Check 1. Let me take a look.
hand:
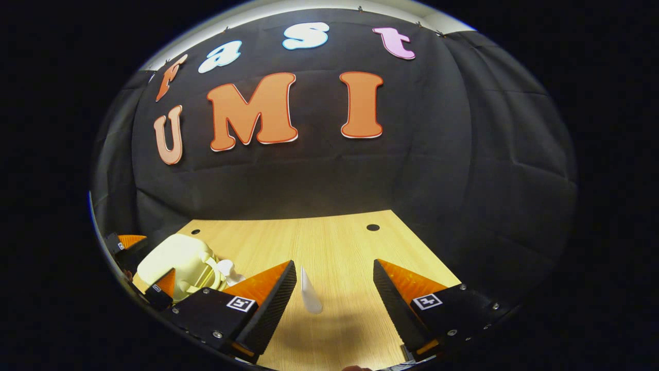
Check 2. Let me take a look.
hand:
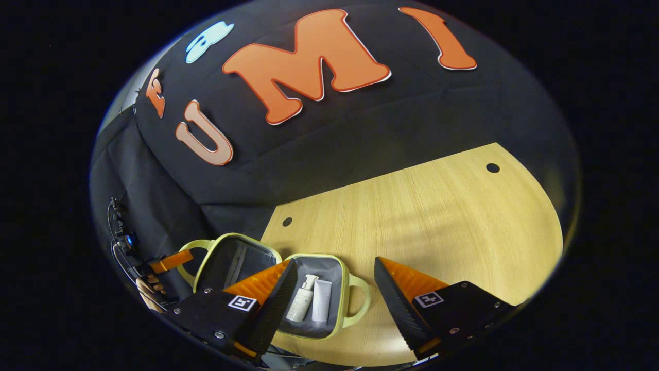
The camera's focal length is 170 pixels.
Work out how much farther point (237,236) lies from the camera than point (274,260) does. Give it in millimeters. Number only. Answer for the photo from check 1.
129
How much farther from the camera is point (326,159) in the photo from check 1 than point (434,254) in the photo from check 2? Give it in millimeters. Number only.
294
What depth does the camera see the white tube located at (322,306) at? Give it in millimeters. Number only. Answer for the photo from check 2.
313
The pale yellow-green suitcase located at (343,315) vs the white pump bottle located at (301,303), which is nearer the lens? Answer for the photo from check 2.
pale yellow-green suitcase
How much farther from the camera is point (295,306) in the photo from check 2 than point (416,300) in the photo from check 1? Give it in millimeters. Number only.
256
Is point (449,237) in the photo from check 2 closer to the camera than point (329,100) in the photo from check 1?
Yes.
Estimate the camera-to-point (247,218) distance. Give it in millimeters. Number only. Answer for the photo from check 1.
705
